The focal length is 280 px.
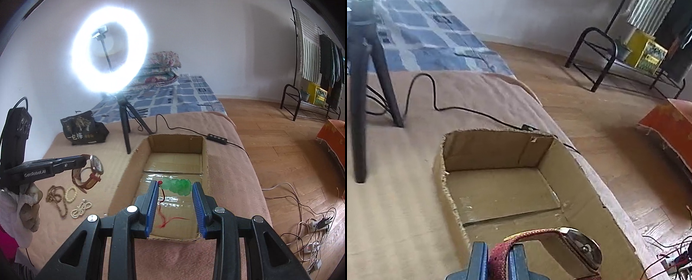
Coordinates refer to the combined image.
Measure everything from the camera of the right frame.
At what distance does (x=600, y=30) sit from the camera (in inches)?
66.09

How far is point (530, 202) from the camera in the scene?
0.34 metres

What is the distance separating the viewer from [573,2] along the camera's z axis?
6.090 feet

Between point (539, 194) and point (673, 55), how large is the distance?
236.2 centimetres

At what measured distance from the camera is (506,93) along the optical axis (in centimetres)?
55.2

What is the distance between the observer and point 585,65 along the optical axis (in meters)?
2.16

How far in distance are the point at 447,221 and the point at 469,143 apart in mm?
96

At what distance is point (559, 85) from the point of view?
1.64 metres

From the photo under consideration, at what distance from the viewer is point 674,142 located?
4.743 ft

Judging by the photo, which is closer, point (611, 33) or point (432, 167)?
point (432, 167)

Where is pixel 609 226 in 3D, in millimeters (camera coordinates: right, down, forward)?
(107, 97, 297)

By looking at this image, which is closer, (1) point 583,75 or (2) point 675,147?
(2) point 675,147

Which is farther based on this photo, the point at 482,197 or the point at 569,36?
the point at 569,36

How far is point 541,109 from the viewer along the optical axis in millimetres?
586

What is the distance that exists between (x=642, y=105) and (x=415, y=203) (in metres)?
2.23

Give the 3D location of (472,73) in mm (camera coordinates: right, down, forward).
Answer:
(-94, -140, 560)

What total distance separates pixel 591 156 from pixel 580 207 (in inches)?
33.90
